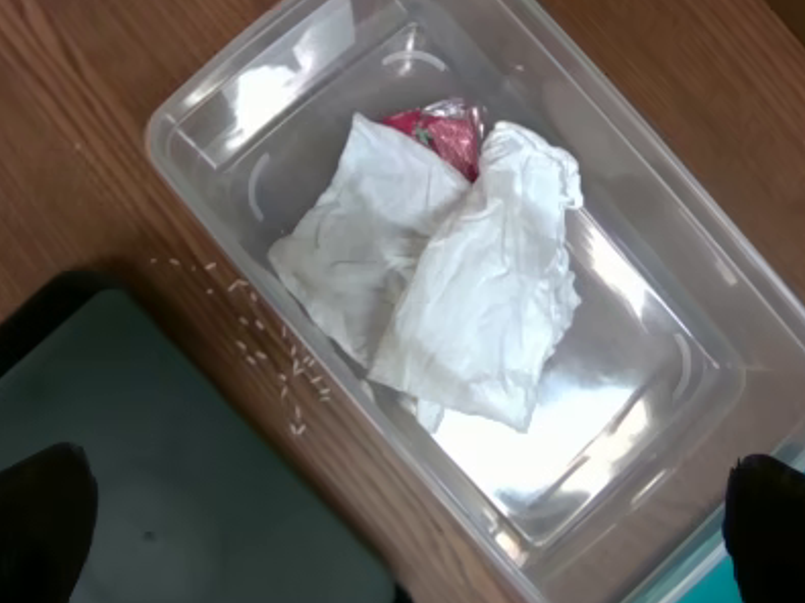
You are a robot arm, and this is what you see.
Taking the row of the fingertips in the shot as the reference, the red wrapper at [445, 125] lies above it.
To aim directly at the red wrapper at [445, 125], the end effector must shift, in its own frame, down.
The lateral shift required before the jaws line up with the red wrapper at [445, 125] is 1.7 centimetres right.
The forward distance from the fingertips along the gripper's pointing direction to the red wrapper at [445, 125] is 30.9 centimetres.
